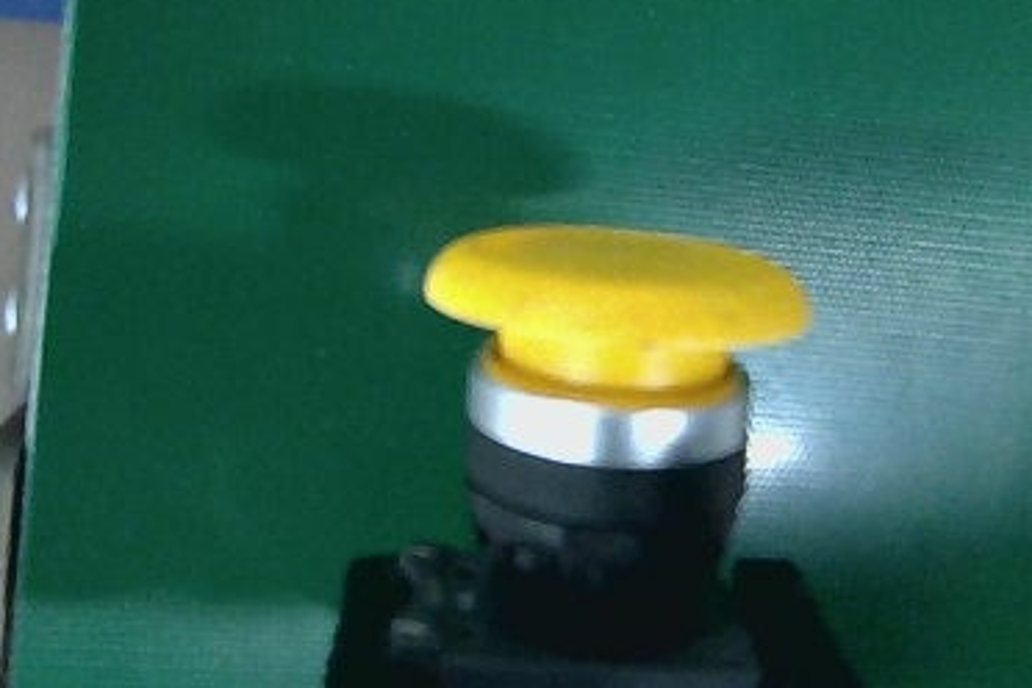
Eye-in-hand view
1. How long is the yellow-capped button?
4.3 cm
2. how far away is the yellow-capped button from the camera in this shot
13.3 cm
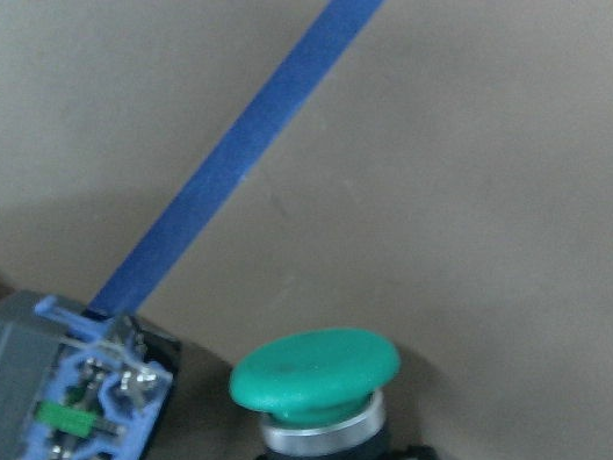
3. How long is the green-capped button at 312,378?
4.0 cm
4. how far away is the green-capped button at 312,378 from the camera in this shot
11.8 cm
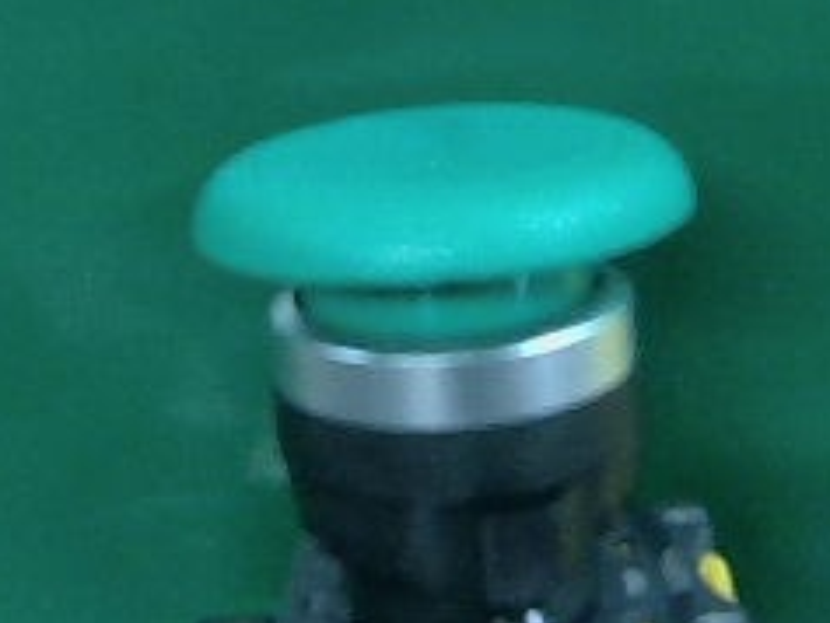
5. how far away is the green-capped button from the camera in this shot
12.7 cm
